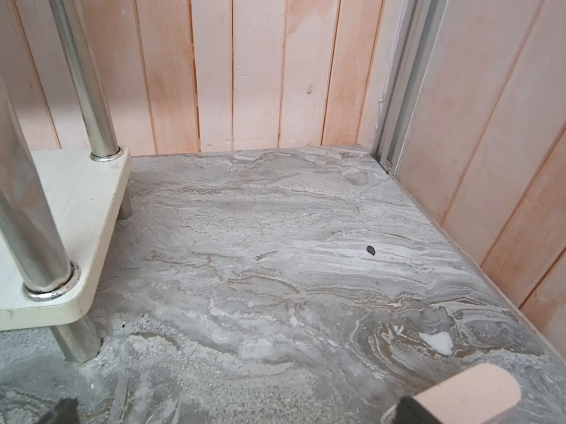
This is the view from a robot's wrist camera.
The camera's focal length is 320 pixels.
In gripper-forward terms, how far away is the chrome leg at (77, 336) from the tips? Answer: Around 100 mm.
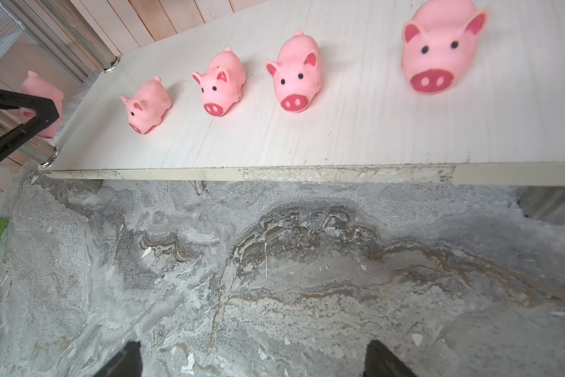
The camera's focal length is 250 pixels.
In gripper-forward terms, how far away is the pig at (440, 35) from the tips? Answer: Around 81 mm.
